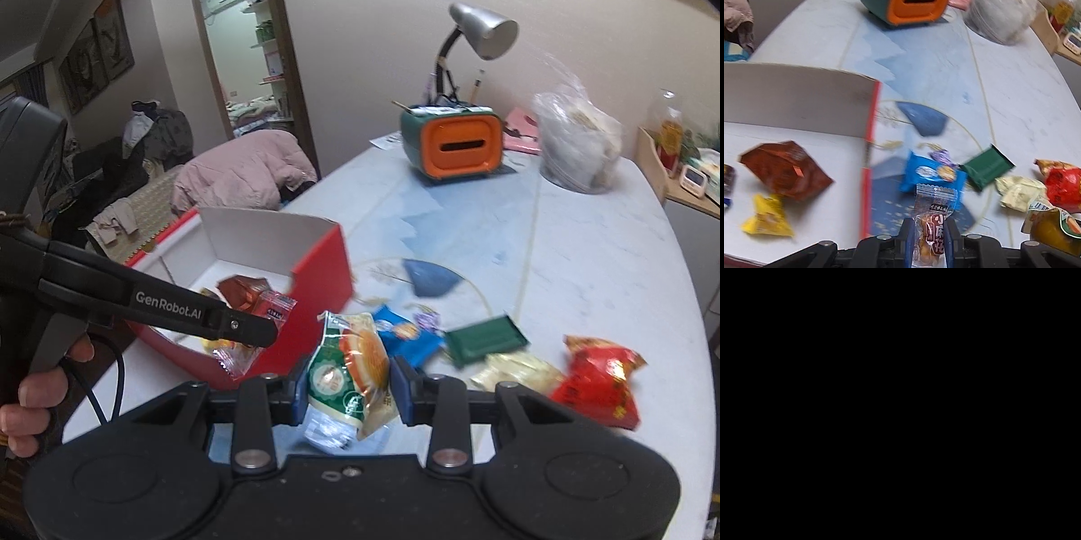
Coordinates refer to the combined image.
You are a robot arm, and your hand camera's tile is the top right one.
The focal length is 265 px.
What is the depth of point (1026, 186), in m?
0.36
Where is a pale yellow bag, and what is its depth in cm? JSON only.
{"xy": [1020, 191], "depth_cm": 35.0}
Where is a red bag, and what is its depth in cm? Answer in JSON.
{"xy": [1066, 185], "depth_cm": 36.4}
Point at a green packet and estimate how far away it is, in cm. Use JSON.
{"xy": [986, 166], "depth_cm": 39.4}
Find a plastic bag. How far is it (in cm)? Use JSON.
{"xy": [997, 15], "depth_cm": 62.5}
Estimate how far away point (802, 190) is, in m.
0.25
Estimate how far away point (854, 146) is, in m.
0.35
